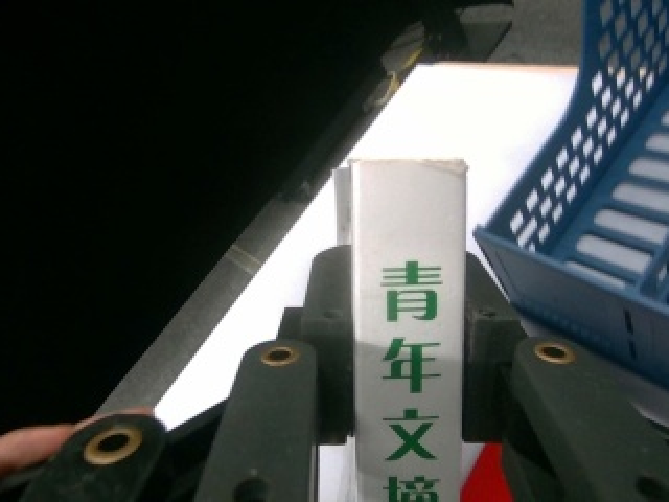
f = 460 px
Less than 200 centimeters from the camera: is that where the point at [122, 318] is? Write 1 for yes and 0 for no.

1

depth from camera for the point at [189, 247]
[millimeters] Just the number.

1380

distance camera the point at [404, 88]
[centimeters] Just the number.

52.1

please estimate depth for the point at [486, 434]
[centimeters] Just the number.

8.1

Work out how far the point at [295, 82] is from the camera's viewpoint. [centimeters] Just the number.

140.8

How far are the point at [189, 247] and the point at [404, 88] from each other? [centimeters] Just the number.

101.7

